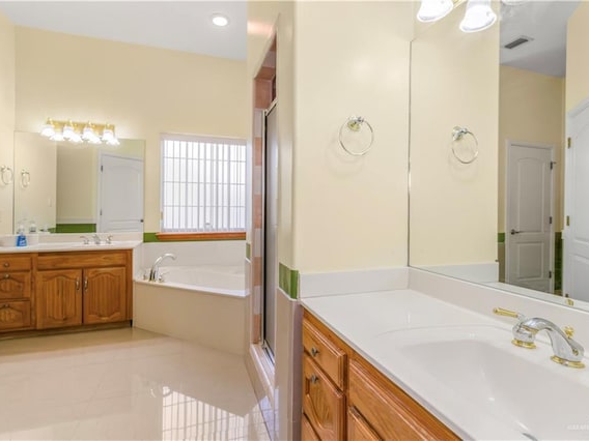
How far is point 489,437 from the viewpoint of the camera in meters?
0.55

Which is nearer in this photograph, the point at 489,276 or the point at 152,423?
the point at 489,276

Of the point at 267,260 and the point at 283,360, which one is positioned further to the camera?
the point at 267,260

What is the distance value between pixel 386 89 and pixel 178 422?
2097 mm

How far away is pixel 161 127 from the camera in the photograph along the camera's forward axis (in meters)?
3.94

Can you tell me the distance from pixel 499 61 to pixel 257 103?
1480mm

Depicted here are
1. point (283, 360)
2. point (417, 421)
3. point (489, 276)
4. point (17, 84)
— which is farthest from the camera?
point (17, 84)

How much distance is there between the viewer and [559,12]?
1083 millimetres

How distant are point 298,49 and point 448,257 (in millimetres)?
1126

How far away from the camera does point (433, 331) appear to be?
1085mm

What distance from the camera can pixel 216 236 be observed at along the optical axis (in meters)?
4.17

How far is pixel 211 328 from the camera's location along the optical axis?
2.92m

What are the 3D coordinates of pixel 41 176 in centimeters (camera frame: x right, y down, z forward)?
(-272, -48, 360)

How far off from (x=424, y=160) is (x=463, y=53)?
19.0 inches

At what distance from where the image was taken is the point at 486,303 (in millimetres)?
1218

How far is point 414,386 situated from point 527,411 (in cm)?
38

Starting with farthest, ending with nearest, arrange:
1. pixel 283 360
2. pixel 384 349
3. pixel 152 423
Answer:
1. pixel 152 423
2. pixel 283 360
3. pixel 384 349

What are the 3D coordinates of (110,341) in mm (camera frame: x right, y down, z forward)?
(-1680, 1103, 3046)

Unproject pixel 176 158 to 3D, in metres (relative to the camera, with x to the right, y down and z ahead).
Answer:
(-1.44, -0.75, 4.07)

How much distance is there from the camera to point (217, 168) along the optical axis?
13.9ft

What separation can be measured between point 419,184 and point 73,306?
3311 millimetres

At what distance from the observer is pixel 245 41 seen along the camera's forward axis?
3.79m

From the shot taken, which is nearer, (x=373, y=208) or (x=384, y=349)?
(x=384, y=349)
